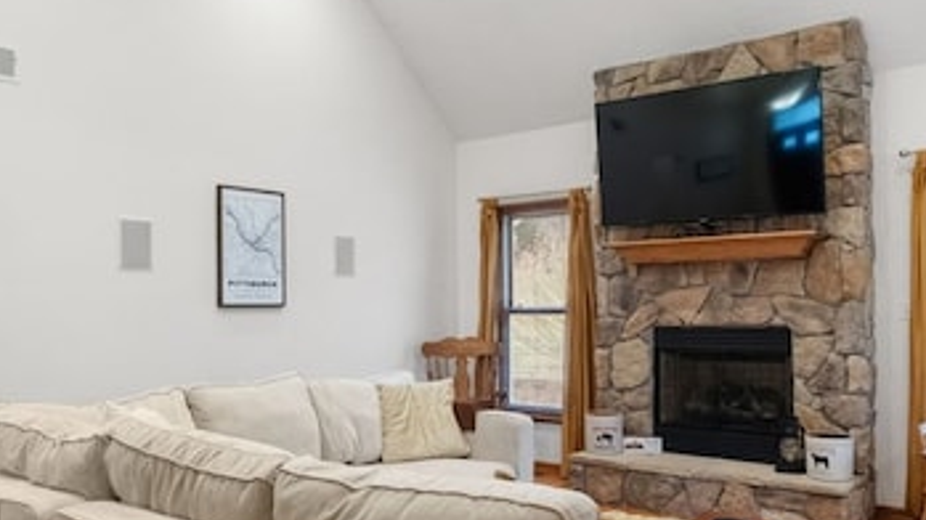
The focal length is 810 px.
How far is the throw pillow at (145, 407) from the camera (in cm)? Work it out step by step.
Edge pixels: (104, 403), (192, 418)
True size ~ 38.6 cm
Size in pixels = sqrt((192 - 104)**2 + (418 - 403)**2) = 89 px
Distance from the camera = focal length * true size / size in pixels = 810 * 38.6 / 89 = 351.3 cm
